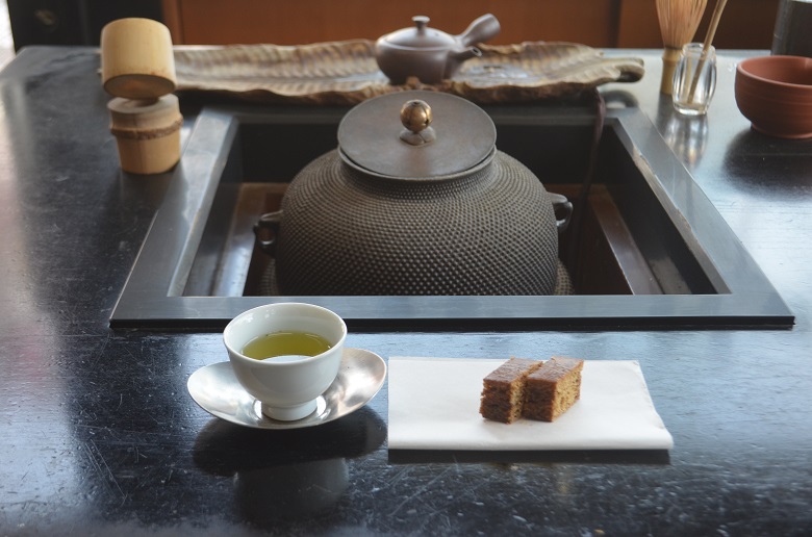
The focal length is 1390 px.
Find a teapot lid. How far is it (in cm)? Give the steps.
Location: (415, 134)
Edges: (338, 136), (495, 134)
Size in pixels = sqrt((495 - 338)^2 + (136 - 134)^2) = 157 px
True size ≈ 12.5 cm
Distance from the camera = focal length * true size / size in pixels = 1390 * 12.5 / 157 = 110.7 cm
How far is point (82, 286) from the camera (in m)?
1.033
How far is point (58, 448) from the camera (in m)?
0.867
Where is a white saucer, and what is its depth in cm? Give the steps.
Location: (328, 408)
Edges: (195, 400), (382, 383)
Size in pixels = sqrt((382 - 195)^2 + (400 - 383)^2) = 188 px
True size ≈ 11.9 cm
Distance from the camera = focal length * true size / size in pixels = 1390 * 11.9 / 188 = 88.0 cm
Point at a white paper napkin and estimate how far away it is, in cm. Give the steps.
Location: (462, 426)
Edges: (389, 403), (660, 419)
Size in pixels = sqrt((660 - 389)^2 + (419 - 403)^2) = 271 px
True size ≈ 17.2 cm
Distance from the camera = focal length * true size / size in pixels = 1390 * 17.2 / 271 = 88.2 cm
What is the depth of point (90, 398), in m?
0.909
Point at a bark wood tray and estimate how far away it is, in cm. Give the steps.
Location: (366, 81)
Edges: (179, 73), (641, 73)
Size in pixels = 641 - 179 = 462 px
True size ≈ 46.9 cm
Distance from the camera = focal length * true size / size in pixels = 1390 * 46.9 / 462 = 141.1 cm
